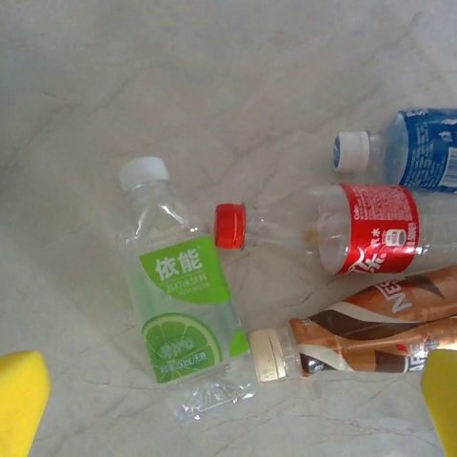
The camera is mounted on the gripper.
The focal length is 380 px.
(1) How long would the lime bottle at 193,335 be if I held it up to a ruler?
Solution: approximately 173 millimetres
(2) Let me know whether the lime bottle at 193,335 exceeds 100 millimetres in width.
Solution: nope
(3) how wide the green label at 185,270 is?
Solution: approximately 38 millimetres
